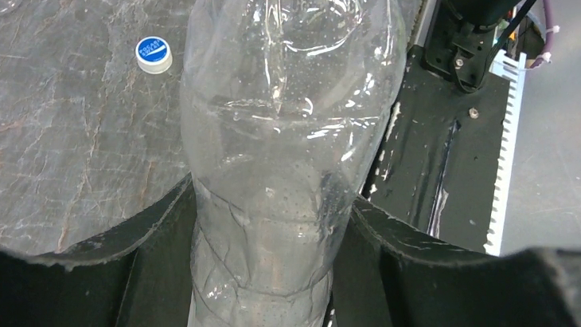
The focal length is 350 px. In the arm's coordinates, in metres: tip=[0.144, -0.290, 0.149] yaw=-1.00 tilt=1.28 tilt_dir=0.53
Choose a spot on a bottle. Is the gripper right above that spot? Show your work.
Bottle: at (294, 54)
Where the gripper would land: (264, 180)
Error right in the picture ≈ 0.001 m
Error up in the picture ≈ 0.020 m
Picture right, in the arm's axes = (cos(yaw), sin(yaw)) = (cos(-1.00), sin(-1.00)) = (0.540, -0.841)
Picture up, in the arm's axes = (-sin(yaw), cos(yaw)) = (0.841, 0.540)
Move = error right * picture right + error up * picture up = 0.001 * (0.540, -0.841) + 0.020 * (0.841, 0.540) = (0.017, 0.010) m
Target = tip + move = (0.144, -0.290) + (0.017, 0.010) = (0.161, -0.280) m
Length of the move = sqrt(0.017^2 + 0.010^2) = 0.01972 m
Lined up (within 0.02 m)? 0.01972 < 0.02, so yes
